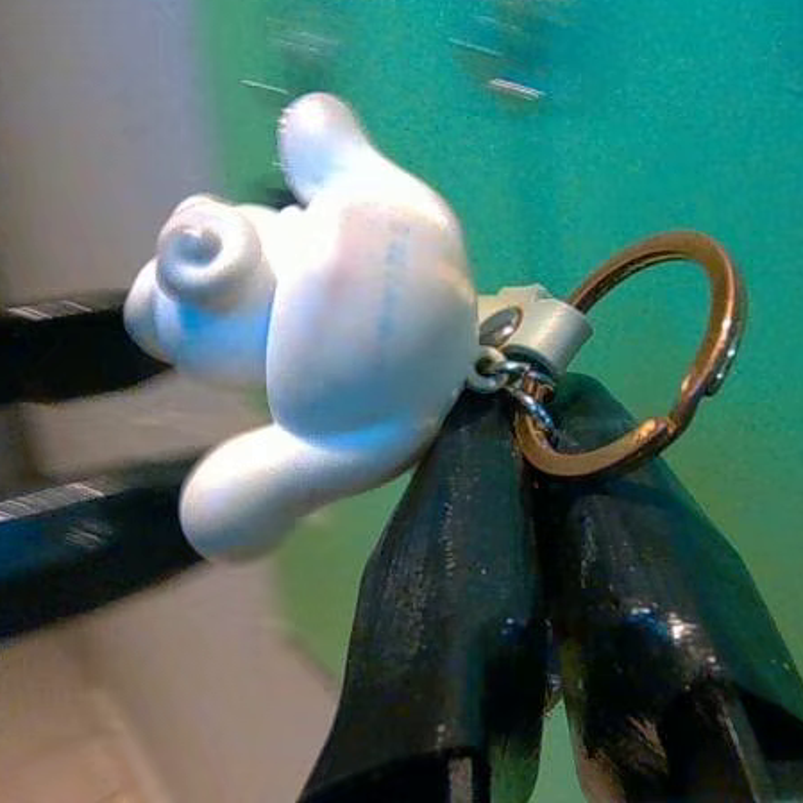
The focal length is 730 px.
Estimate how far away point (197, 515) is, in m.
0.08
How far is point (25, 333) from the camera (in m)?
0.16
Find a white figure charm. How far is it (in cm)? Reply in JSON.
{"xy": [333, 303], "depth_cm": 7.7}
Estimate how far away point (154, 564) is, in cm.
12.1
